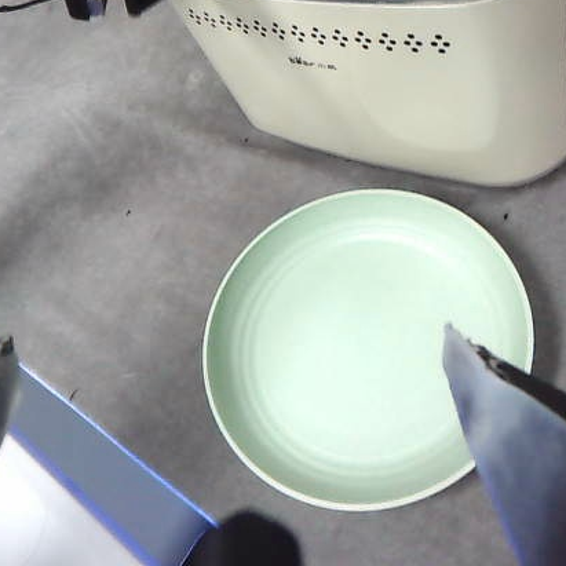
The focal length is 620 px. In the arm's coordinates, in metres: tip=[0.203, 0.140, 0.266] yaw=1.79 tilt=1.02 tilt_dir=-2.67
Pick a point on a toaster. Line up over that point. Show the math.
Toaster: pixel (449, 55)
Going straight down, the gripper lands at: (414, 540)
Offset right in the picture ≈ 0.066 m
Offset up in the picture ≈ 0.188 m
Picture right, in the arm's axes = (cos(yaw), sin(yaw)) = (cos(1.79), sin(1.79)) = (-0.217, 0.976)
Picture up, in the arm's axes = (-sin(yaw), cos(yaw)) = (-0.976, -0.217)
Move = offset right * picture right + offset up * picture up = 0.066 * (-0.217, 0.976) + 0.188 * (-0.976, -0.217) = (-0.198, 0.024) m
Target = tip + move = (0.203, 0.140) + (-0.198, 0.024) = (0.005, 0.164) m
Length of the move = sqrt((-0.198)^2 + 0.024^2) = 0.199 m
Lined up before the move (within 0.02 m)? 0.199 >= 0.02, so no
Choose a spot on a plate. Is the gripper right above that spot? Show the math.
Plate: pixel (329, 394)
Going straight down, the gripper lands at: (414, 540)
Offset right in the picture ≈ -0.038 m
Offset up in the picture ≈ 0.082 m
Picture right, in the arm's axes = (cos(yaw), sin(yaw)) = (cos(1.79), sin(1.79)) = (-0.217, 0.976)
Picture up, in the arm's axes = (-sin(yaw), cos(yaw)) = (-0.976, -0.217)
Move = offset right * picture right + offset up * picture up = -0.038 * (-0.217, 0.976) + 0.082 * (-0.976, -0.217) = (-0.072, -0.055) m
Target = tip + move = (0.203, 0.140) + (-0.072, -0.055) = (0.131, 0.085) m
Length of the move = sqrt((-0.072)^2 + (-0.055)^2) = 0.091 m
Lined up (within 0.02 m)? 0.091 >= 0.02, so no
